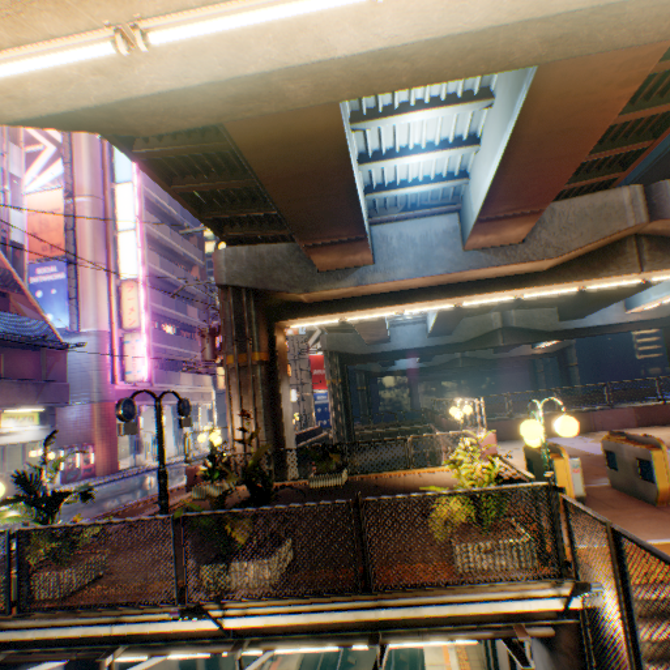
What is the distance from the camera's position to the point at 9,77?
4.63 metres

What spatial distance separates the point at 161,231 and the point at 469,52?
34.7 meters

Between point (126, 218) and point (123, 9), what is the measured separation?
29207 mm

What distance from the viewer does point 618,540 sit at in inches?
146

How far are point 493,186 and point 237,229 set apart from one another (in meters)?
9.24

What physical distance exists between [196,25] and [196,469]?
1428 cm

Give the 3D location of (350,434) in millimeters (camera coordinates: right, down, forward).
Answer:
(1505, 9202, 37925)

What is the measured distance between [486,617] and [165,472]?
8.48 metres

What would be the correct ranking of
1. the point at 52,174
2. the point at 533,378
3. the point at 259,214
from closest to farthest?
the point at 259,214, the point at 52,174, the point at 533,378

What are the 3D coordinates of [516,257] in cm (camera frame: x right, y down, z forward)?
(657, -274, 1495)

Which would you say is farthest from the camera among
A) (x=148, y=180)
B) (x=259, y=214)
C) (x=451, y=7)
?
(x=148, y=180)

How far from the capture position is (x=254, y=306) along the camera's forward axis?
55.3 ft

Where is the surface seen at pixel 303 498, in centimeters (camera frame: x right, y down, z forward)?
(-87, 465, 1166)

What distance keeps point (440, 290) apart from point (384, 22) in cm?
1295

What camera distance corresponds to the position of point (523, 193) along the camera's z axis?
37.5 feet

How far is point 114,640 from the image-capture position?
5.92 meters

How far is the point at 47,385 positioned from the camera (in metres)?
21.4

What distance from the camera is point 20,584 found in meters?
5.95

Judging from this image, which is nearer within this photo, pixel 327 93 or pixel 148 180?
pixel 327 93

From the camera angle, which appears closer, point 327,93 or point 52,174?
point 327,93

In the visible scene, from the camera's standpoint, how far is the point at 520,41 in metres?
5.44

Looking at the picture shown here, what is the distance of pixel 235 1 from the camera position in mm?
3986

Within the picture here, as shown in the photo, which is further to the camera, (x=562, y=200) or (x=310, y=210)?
(x=562, y=200)
